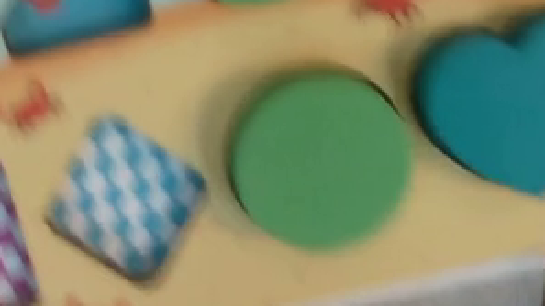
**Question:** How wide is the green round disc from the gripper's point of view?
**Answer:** approx. 34 mm

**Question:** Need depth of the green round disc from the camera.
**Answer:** approx. 205 mm

